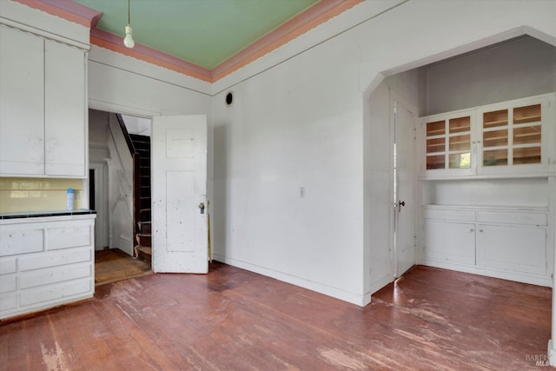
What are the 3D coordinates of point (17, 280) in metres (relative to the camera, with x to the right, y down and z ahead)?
(-2.36, 0.86, 2.38)

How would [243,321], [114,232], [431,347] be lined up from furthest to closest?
[114,232], [243,321], [431,347]

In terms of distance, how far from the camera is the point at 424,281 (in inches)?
129

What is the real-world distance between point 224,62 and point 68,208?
9.17 feet

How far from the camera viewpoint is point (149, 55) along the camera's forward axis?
3623 millimetres

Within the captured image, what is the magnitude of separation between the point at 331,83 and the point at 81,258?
319 centimetres

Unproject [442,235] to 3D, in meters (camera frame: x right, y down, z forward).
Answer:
(2.40, 0.72, 3.82)

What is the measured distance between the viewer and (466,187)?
12.6 feet

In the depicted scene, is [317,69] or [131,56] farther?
[131,56]

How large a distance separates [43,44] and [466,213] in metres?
5.29

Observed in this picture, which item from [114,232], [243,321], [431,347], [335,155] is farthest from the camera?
[114,232]

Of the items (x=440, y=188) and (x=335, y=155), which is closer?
(x=335, y=155)

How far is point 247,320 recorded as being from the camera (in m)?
2.33

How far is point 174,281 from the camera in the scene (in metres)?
3.31

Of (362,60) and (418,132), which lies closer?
(362,60)

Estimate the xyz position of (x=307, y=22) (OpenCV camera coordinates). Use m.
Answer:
(0.33, -1.82, 2.92)

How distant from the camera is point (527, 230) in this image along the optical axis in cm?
317

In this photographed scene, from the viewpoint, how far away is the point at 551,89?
3.19m

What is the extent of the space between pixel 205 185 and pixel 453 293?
325cm

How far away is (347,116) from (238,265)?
2556 mm

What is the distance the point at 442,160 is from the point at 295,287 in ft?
9.05

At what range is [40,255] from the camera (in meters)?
2.48

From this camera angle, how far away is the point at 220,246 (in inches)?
165
